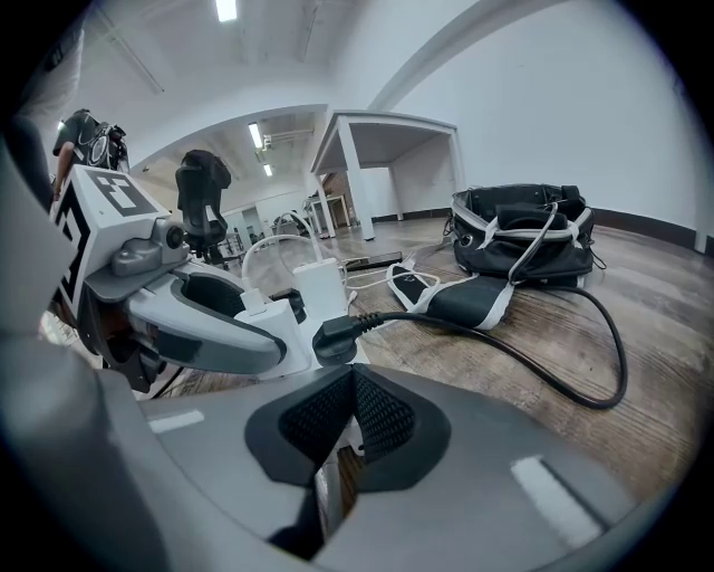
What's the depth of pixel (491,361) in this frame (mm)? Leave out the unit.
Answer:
119
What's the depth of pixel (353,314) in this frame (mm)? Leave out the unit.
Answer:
254
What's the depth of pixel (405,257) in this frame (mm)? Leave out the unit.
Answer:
487
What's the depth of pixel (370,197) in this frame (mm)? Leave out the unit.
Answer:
2607
